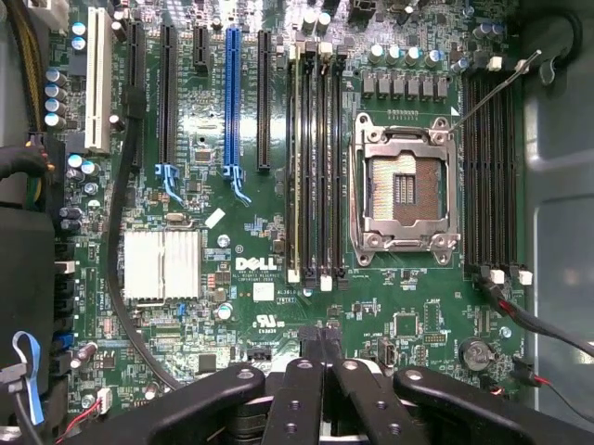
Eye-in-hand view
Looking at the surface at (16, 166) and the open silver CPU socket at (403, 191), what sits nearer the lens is the surface at (16, 166).
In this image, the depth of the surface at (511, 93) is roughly 259 millimeters.
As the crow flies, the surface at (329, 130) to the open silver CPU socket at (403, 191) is 65 millimeters.
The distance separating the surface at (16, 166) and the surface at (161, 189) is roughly 79 millimeters.
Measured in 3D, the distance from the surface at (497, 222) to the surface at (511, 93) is 94 millimeters.
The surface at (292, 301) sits 240 millimeters from the camera.
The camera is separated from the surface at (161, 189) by 233 millimeters.
